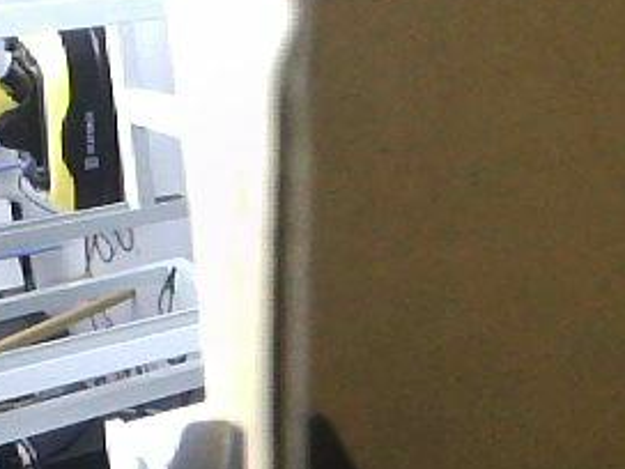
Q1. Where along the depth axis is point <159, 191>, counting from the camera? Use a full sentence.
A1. The image puts point <159, 191> at a depth of 10.0 ft.

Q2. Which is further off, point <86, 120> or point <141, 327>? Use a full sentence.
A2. Ranking point <86, 120> and point <141, 327> by depth, the farther comes out as point <86, 120>.

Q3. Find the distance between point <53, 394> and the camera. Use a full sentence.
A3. From the lens, point <53, 394> is about 6.2 ft away.

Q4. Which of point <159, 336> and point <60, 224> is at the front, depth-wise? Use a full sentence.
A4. Between point <60, 224> and point <159, 336>, the nearer to the camera turns out to be point <159, 336>.

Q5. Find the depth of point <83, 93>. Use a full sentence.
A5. The estimated depth of point <83, 93> from the camera is 10.6 ft.

